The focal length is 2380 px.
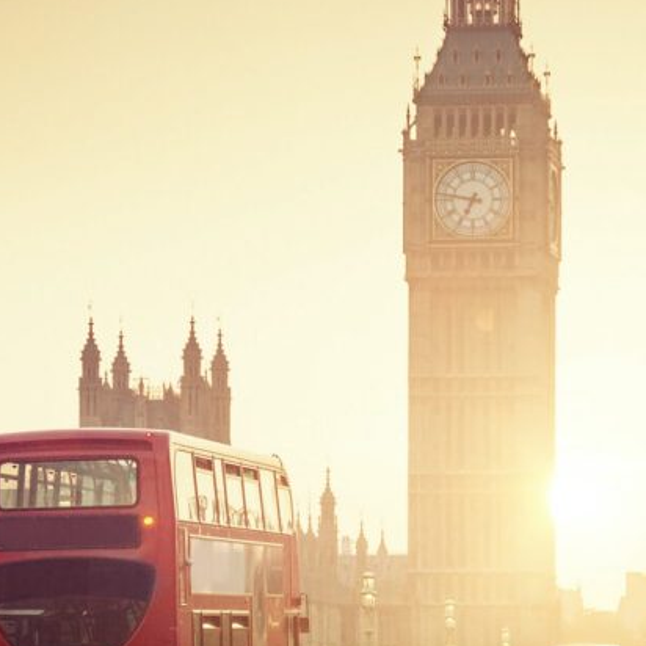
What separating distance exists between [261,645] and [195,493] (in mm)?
4215

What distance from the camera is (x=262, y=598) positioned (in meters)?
30.9

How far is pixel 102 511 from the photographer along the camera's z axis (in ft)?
86.4

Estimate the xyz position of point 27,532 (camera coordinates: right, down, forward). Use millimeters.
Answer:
(-3281, 2326, 26478)

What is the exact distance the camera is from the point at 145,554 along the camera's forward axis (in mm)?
26182

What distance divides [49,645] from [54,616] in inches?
12.6

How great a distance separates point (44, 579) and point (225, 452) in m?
3.39

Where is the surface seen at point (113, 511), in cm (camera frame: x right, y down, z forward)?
(-231, 209, 2631)

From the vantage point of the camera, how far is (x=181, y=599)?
87.1 ft

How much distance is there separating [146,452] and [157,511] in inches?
26.4

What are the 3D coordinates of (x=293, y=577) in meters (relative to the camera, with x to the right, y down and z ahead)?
(-0.41, 3.59, 33.50)

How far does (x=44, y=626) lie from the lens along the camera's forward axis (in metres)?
26.4

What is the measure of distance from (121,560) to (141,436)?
1381 millimetres

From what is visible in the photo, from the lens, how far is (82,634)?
26365 mm

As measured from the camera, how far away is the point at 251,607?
30.2 metres

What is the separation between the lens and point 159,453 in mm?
26286

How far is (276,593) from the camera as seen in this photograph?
31.8m
